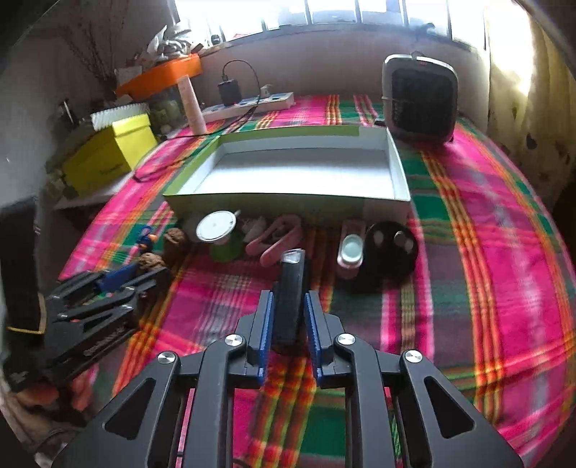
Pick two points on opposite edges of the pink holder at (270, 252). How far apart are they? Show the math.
Actual span ≈ 4.3 cm
Edge pixels: (260, 255), (300, 220)
Span in pixels = √((300 − 260)² + (255 − 220)²) = 53 px
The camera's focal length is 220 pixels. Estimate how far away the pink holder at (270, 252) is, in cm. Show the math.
Depth = focal length × actual span ÷ span in pixels = 220 × 4.3 ÷ 53 = 17.8 cm
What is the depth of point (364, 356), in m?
0.067
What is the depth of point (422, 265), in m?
0.151
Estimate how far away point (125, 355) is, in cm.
13.7
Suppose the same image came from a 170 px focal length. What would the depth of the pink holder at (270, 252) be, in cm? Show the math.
Depth = focal length × actual span ÷ span in pixels = 170 × 4.3 ÷ 53 = 13.8 cm
